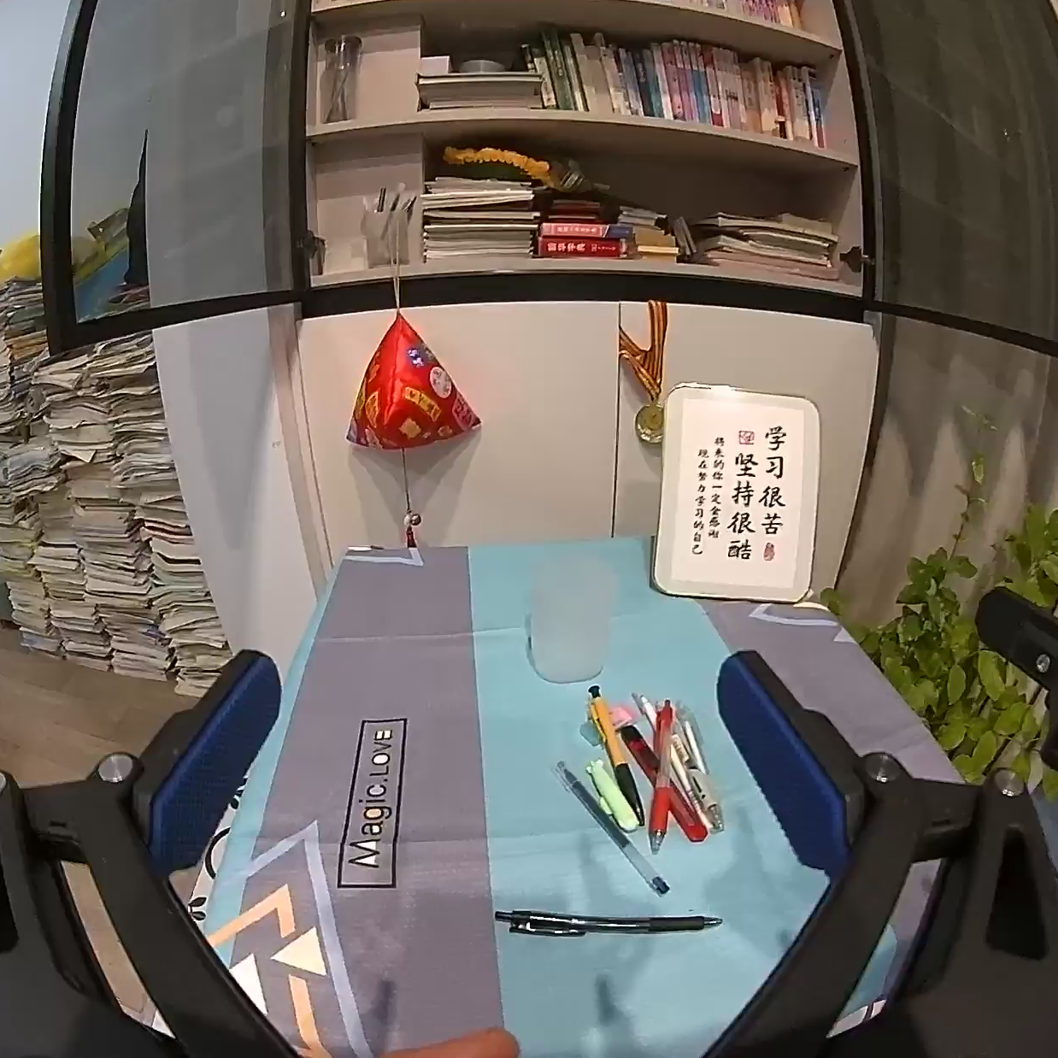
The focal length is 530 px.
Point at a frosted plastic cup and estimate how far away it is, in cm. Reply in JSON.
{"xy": [571, 589], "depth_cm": 44.8}
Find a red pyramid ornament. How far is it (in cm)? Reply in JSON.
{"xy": [409, 403], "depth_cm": 68.4}
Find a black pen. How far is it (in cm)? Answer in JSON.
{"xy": [552, 925], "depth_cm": 23.8}
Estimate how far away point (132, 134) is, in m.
0.586
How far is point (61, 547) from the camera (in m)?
0.968
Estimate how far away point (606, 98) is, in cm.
74.7
